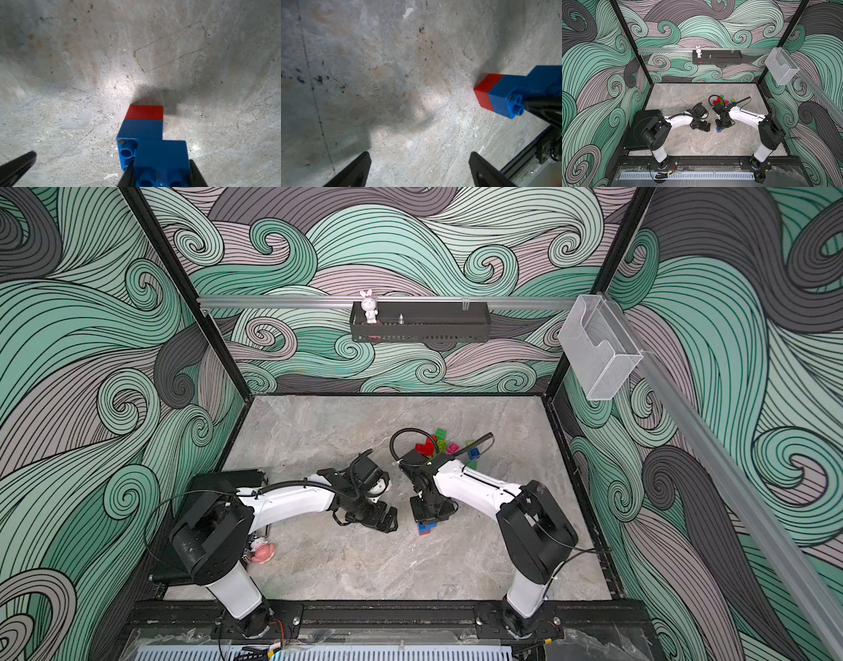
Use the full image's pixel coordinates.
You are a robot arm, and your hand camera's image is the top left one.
Left or right of the gripper: the red brick located at (x=145, y=113)?
A. left
B. right
A.
Checking: how far is the top blue brick located at (x=162, y=156) from my camera right now?
A. 141 mm
B. 85 mm
B.
Is the gripper going to be short of the red brick located at (x=145, y=113) even after moving 20 mm in the direction it points?
A. No
B. Yes
B.
Relative to the gripper's current aim, how far over and up or down is the top blue brick located at (x=162, y=156) in mm? A rough figure will do.
Right 1 mm, up 15 mm.
